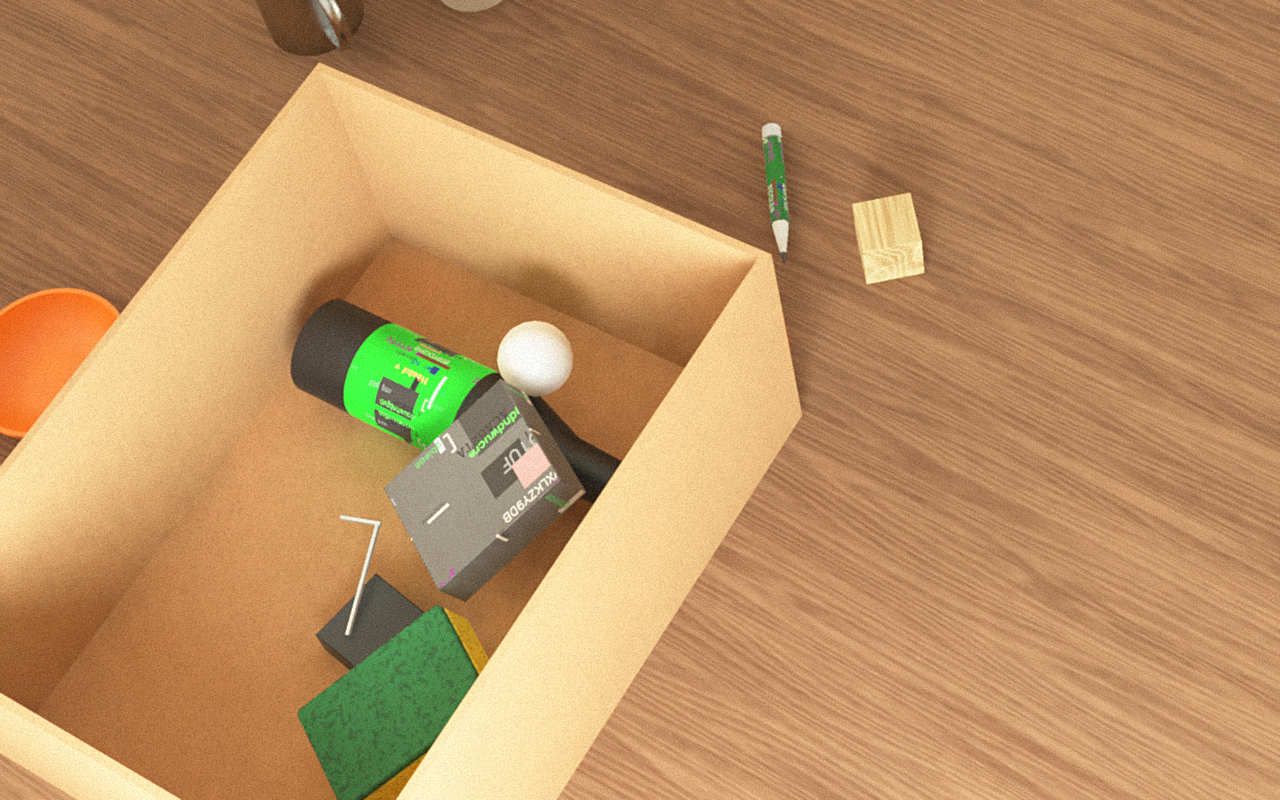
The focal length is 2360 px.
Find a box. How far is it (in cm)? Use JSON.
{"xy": [483, 491], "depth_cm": 128.9}
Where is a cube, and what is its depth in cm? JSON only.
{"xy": [888, 238], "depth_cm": 138.9}
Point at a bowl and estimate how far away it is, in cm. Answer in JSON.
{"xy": [45, 350], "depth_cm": 148.1}
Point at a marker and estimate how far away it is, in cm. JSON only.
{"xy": [776, 185], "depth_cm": 144.9}
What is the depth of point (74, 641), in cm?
135.8
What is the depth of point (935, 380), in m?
1.376
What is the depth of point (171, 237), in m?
1.516
